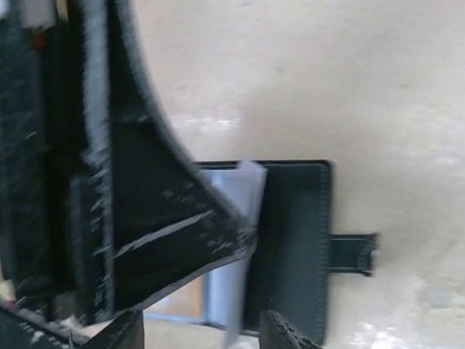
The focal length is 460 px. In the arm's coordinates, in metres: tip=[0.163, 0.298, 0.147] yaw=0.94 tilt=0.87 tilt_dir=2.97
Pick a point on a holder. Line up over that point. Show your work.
Holder: at (298, 248)
Where the gripper would land: (301, 278)
Error right in the picture ≈ -0.002 m
Error up in the picture ≈ 0.017 m
Picture right, in the arm's axes = (cos(yaw), sin(yaw)) = (cos(0.94), sin(0.94)) = (0.590, 0.808)
Picture up, in the arm's axes = (-sin(yaw), cos(yaw)) = (-0.808, 0.590)
Move = error right × picture right + error up × picture up = -0.002 × (0.590, 0.808) + 0.017 × (-0.808, 0.590) = (-0.015, 0.008) m
Target = tip + move = (0.163, 0.298) + (-0.015, 0.008) = (0.148, 0.306) m
Length of the move = √((-0.015)² + 0.008²) = 0.017 m
Lined up already (within 0.02 m)? 0.017 < 0.02, so yes
